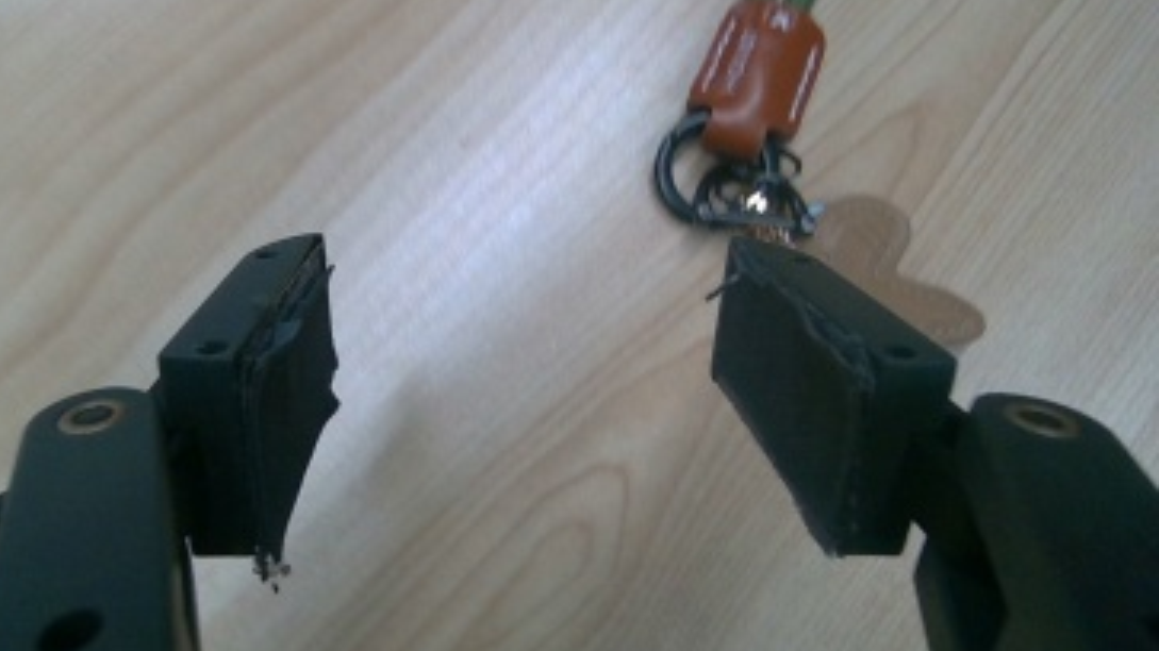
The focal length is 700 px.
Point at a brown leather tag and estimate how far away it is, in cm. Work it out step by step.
Pixel: (860, 240)
Opposite edges: (824, 210), (986, 323)
Size in pixels = √((986 - 824)² + (323 - 210)²) = 198 px
Physical size ≈ 4.3 cm
Depth = focal length × physical size / size in pixels = 700 × 4.3 / 198 = 15.2 cm
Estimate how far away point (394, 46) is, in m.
0.175
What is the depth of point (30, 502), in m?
0.061
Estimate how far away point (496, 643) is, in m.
0.137
